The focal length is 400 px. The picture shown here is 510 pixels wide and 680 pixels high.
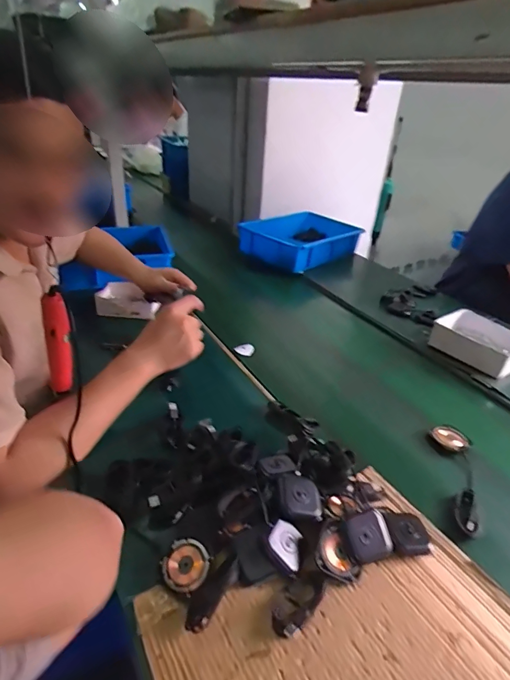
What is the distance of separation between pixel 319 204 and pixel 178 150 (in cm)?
91.0

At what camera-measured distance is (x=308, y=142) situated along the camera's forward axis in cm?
133.8

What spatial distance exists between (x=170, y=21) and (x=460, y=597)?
1074mm

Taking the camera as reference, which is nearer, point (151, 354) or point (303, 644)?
point (303, 644)

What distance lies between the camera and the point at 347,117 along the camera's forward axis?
50.49 inches

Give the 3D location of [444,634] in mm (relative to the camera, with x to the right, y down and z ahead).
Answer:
(203, 316, 433)

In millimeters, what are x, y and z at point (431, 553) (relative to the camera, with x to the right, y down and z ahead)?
(219, 265, 501)

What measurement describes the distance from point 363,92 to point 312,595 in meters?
0.735

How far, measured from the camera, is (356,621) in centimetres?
43.9

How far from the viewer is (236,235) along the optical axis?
1517mm

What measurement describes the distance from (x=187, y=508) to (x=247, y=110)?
1.330 m

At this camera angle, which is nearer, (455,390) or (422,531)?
(422,531)

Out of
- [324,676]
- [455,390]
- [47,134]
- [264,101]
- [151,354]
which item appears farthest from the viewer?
[264,101]

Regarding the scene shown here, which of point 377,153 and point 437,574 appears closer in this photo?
point 437,574

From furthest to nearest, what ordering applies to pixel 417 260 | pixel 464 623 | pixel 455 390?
pixel 417 260
pixel 455 390
pixel 464 623

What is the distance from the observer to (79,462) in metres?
0.612

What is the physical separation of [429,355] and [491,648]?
0.580 meters

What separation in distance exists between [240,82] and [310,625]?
1447 millimetres

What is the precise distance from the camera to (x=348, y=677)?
399mm

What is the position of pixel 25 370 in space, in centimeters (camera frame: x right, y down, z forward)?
(-39.2, 5.1, 69.1)

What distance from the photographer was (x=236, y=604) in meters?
0.449

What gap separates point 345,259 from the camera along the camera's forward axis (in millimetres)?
1509

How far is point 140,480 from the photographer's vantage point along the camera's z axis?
0.567 m
